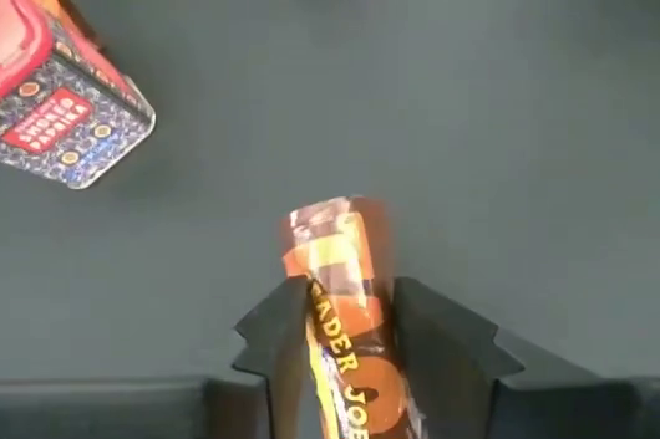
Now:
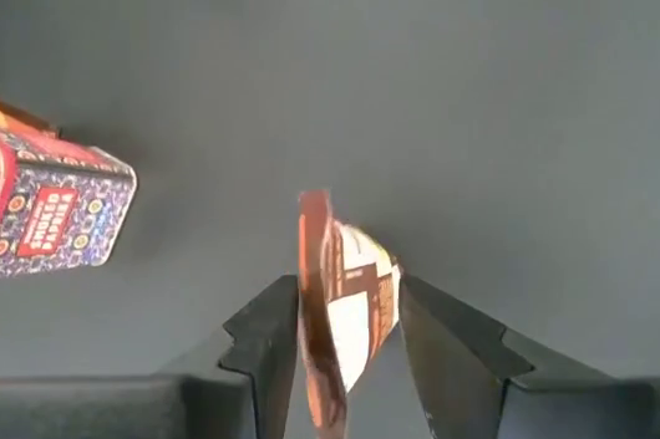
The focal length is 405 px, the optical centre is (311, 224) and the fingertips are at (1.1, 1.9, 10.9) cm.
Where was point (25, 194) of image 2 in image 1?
[42, 85]
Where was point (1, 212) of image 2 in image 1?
[10, 89]
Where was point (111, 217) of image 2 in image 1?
[112, 148]
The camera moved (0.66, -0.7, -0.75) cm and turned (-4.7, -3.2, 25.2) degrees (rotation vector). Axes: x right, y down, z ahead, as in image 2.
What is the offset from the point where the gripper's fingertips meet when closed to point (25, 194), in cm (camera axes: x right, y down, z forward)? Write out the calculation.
Match in image 1: (42, 85)
Lens distortion: small
Corrected for the turn = (42, 85) rotated by (4.7, 3.2, -25.2) degrees = (29, 176)
Disparity in y = 176 − 194 = -18 px
Pixels from centre = 176 − 224 = -48 px
Depth = (focal length × move down − pixels from centre × move ahead) / disparity = (405 × (-0.7) − (-48) × (-0.75)) / (-18) = (-283.5 − 36) / (-18) = -319.5 / (-18) = 17.8 cm
Right of the camera = (x − centre x) × depth / focal length = (25 − 311) × 17.8 / 405 = -12.6 cm
Down from the camera = (y − centre y) × depth / focal length = (194 − 224) × 17.8 / 405 = -1.3 cm
From the fingertips = (right, down, depth) − fingertips = (-12.6, -1.3, 17.8) − (1.1, 1.9, 10.9) = (-13.7, -3.2, 6.9) cm
Between the fingers? no
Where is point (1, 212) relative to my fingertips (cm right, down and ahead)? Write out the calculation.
Match in image 1: (10, 89)
Lens distortion: small
Corrected for the turn = (10, 89) rotated by (4.7, 3.2, -25.2) degrees = (4, 193)
Disparity in y = 193 − 212 = -19 px
Pixels from centre = 193 − 224 = -31 px
Depth = (focal length × move down − pixels from centre × move ahead) / disparity = (405 × (-0.7) − (-31) × (-0.75)) / (-19) = (-283.5 − 23.25) / (-19) = -306.75 / (-19) = 16.1 cm
Right of the camera = (x − centre x) × depth / focal length = (1 − 311) × 16.1 / 405 = -12.3 cm
Down from the camera = (y − centre y) × depth / focal length = (212 − 224) × 16.1 / 405 = -0.5 cm
From the fingertips = (right, down, depth) − fingertips = (-12.3, -0.5, 16.1) − (1.1, 1.9, 10.9) = (-13.4, -2.4, 5.2) cm
Between the fingers? no
